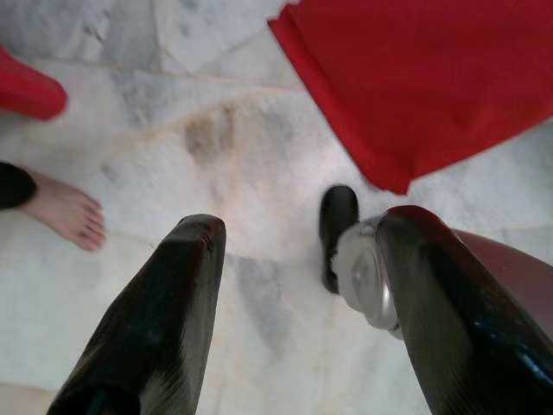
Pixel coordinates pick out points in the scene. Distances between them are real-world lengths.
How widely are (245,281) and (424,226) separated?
1.874ft

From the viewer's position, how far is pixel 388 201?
619 mm

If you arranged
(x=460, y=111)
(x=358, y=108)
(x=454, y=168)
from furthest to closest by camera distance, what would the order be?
(x=454, y=168) > (x=358, y=108) > (x=460, y=111)

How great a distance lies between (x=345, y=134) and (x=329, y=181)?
0.087 meters

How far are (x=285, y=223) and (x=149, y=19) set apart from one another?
1.480 feet

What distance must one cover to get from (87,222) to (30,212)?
88 millimetres

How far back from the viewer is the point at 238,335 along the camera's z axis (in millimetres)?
637

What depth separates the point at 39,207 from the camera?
0.592m

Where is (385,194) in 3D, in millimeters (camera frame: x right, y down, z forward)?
(189, -24, 619)

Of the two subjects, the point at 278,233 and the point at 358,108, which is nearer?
the point at 358,108

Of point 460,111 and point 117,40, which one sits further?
point 117,40

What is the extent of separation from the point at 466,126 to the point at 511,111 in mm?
49

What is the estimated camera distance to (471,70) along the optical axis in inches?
15.46

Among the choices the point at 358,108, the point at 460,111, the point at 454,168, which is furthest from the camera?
the point at 454,168

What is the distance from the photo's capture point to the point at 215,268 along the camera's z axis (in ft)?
0.295

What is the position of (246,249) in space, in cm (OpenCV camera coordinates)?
(-5.9, 7.4, 63.2)

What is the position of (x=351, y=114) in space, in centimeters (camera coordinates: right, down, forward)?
(11.8, -15.3, 57.1)

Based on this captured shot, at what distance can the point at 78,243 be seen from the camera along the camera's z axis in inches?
24.90

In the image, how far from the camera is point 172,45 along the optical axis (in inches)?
25.01

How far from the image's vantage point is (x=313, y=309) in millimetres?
628

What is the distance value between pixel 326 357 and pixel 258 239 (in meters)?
0.246

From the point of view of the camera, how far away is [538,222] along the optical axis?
60.9 cm

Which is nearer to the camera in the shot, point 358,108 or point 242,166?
point 358,108
